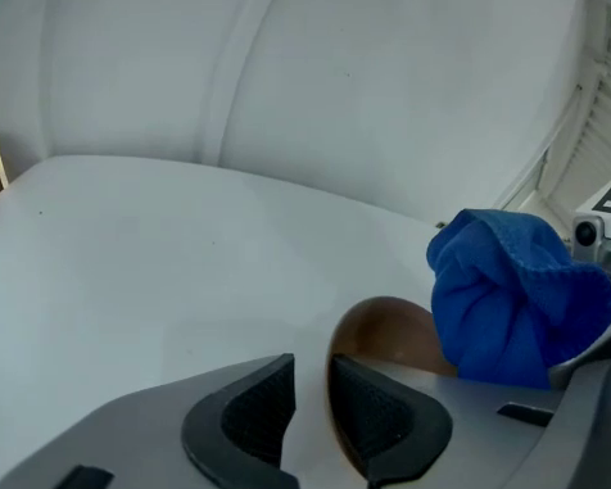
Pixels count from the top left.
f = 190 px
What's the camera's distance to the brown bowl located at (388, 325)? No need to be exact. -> About 5 inches.
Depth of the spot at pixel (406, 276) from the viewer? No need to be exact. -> About 12 inches.
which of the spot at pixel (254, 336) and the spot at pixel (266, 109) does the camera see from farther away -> The spot at pixel (266, 109).
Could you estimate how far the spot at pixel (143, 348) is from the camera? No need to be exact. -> About 4 inches.
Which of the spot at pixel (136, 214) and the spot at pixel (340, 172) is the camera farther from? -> The spot at pixel (340, 172).
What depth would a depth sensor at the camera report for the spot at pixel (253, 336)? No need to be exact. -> About 6 inches.
